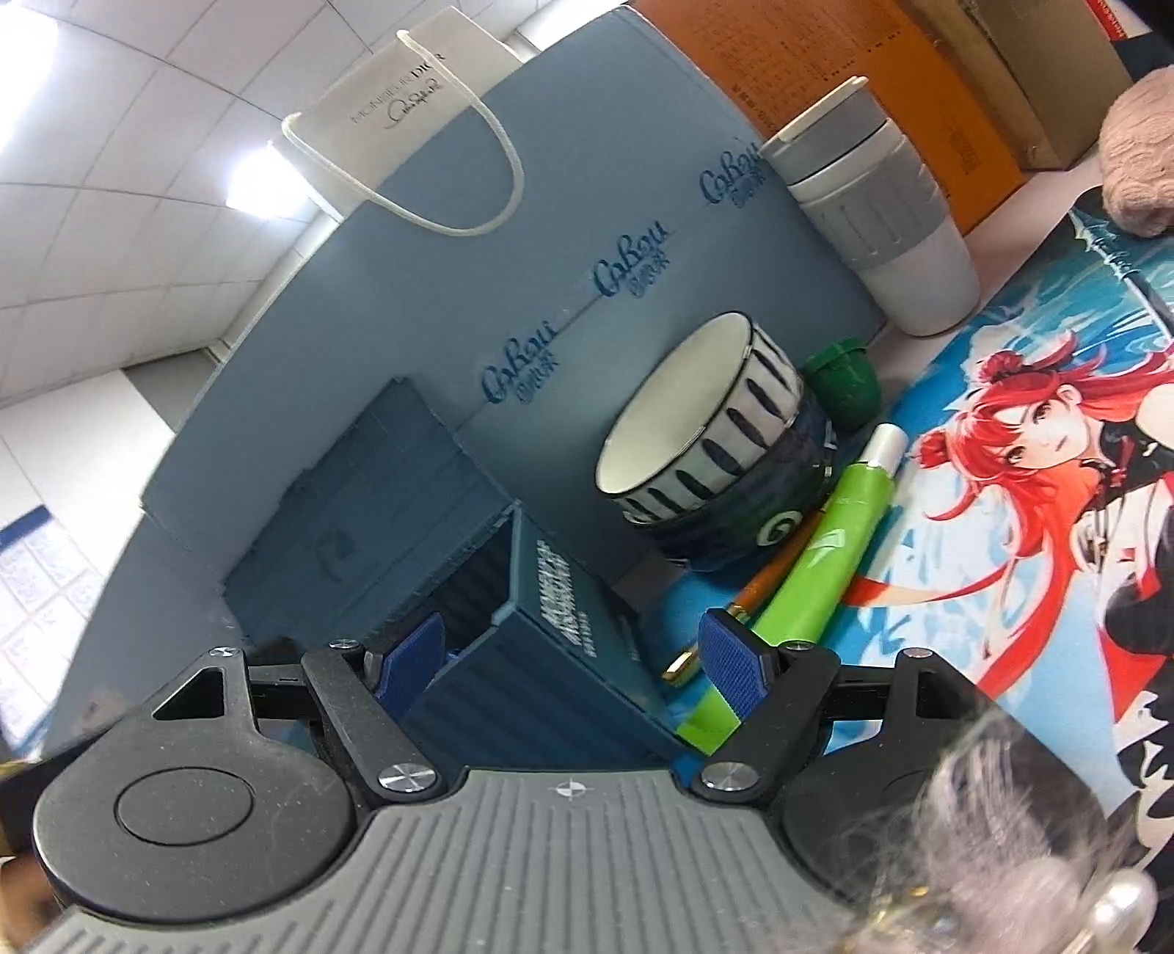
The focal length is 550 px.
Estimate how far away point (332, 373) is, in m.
0.291
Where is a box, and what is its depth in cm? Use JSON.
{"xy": [776, 54], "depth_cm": 27.4}
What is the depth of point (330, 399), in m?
0.295
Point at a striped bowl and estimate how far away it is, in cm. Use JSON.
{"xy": [687, 398], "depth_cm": 27.6}
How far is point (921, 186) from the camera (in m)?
0.212
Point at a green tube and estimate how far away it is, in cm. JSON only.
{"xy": [800, 610], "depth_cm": 18.7}
